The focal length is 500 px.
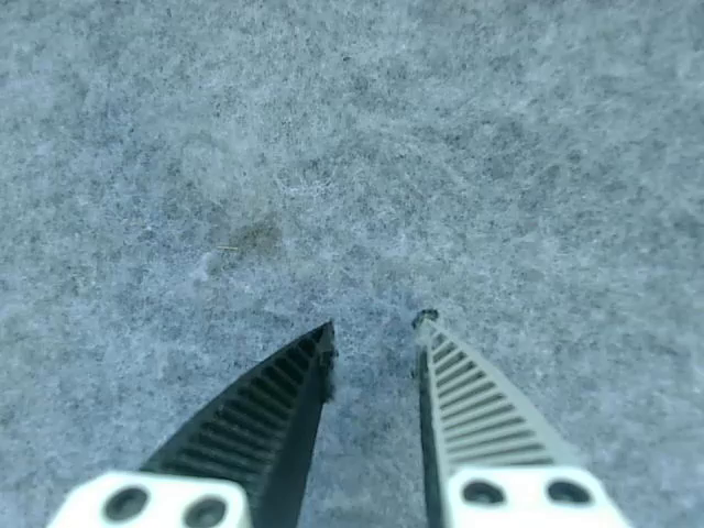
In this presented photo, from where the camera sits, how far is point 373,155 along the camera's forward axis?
0.14 metres

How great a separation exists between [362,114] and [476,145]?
0.105 ft

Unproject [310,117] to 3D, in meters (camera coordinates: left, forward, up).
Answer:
(0.011, 0.139, 0.041)

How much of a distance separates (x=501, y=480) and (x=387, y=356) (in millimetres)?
60

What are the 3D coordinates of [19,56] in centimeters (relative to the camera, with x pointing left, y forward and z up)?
(10.9, 16.2, 6.7)

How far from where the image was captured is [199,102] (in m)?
0.15

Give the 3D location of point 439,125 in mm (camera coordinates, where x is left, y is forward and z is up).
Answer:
(-23, 132, 36)

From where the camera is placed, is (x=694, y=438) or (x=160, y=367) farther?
(x=160, y=367)

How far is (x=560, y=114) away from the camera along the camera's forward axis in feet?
0.41

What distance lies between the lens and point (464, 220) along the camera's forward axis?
0.424 feet

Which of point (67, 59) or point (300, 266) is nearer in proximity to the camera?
point (300, 266)

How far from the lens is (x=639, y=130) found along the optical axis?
0.12m

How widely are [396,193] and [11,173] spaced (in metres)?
0.12

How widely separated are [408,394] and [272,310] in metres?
0.04

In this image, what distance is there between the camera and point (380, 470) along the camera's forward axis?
0.13 m

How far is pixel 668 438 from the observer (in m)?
0.12

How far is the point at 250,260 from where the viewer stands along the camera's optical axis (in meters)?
0.14

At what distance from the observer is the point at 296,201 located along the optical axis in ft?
0.45

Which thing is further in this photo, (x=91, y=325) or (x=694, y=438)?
(x=91, y=325)

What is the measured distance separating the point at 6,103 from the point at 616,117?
183 millimetres
